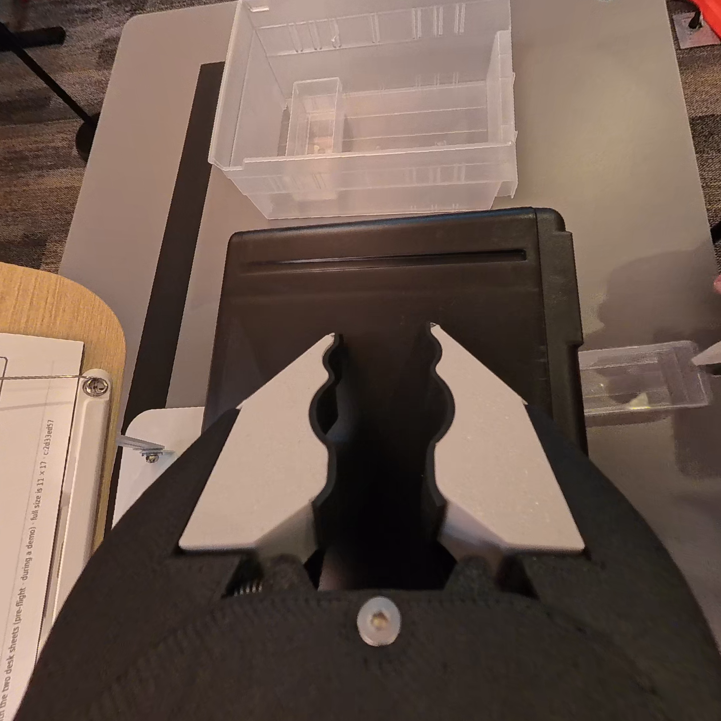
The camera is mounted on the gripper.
At what distance from the camera does the printed sheet at (24,407) appear?
A: 0.103 meters
B: 0.442 meters
C: 0.913 meters
D: 0.214 meters
Answer:
D
Is the grey table at (602,107) nearer to the camera than the black cabinet at (394,278), or the other way round?
A: the black cabinet
B: the grey table
Answer:
A
What's the distance to point (530,40) from the camera position?
A: 0.268 meters
B: 0.450 meters
Answer:
B
what is distance between point (574,48) and the black cabinet at (394,278)
A: 0.502 meters
B: 0.283 meters
Answer:
A
Say which is more distant from the camera: point (612,488) or point (88,386).
A: point (612,488)
B: point (88,386)
Answer:
B
Looking at this photo, would you say point (574,48) is nearer to the camera than point (406,392)?
A: No
B: Yes
Answer:
A
